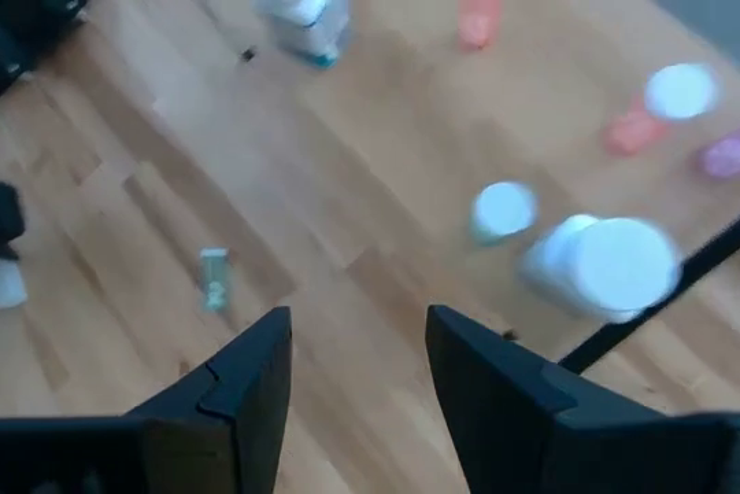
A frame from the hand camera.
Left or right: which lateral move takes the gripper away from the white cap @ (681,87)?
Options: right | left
left

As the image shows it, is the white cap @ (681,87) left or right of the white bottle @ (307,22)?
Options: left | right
right

